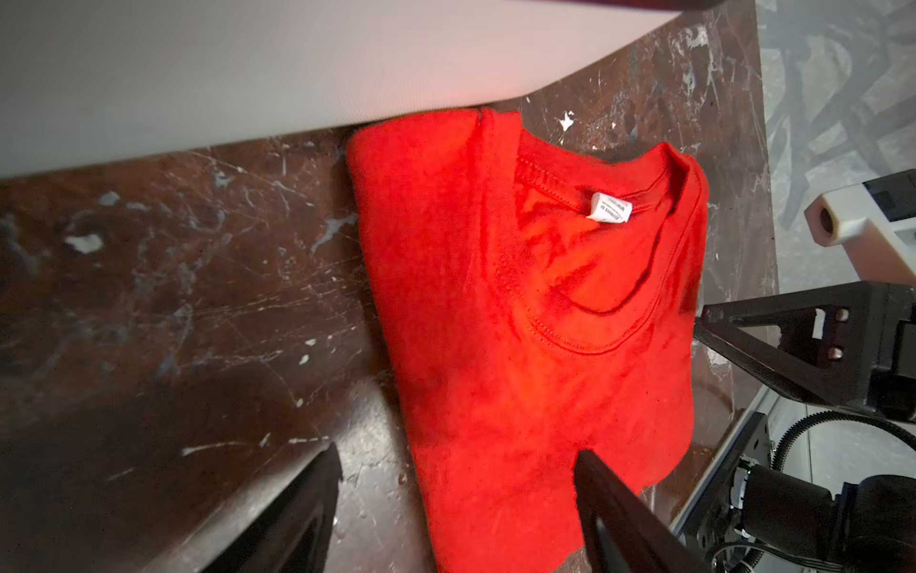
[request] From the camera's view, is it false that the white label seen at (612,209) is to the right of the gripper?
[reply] no
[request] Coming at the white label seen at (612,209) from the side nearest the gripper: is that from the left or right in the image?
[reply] left
